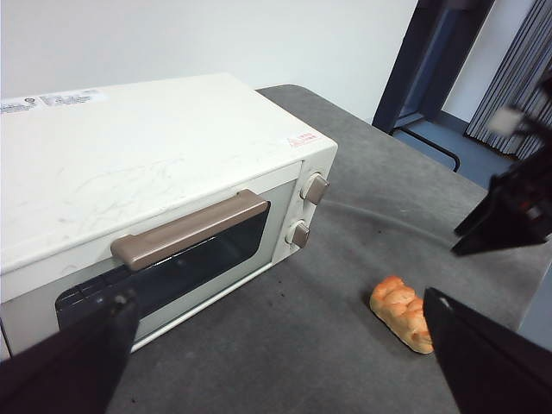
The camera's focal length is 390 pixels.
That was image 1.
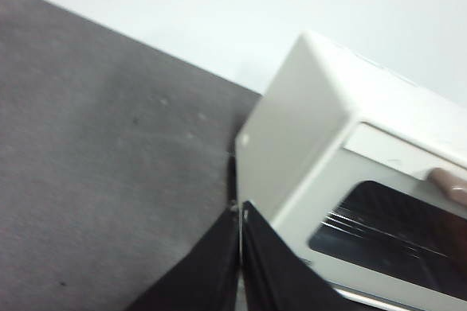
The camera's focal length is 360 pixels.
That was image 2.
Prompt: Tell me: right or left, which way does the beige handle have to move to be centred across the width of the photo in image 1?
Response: right

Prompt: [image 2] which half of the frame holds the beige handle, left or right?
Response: right

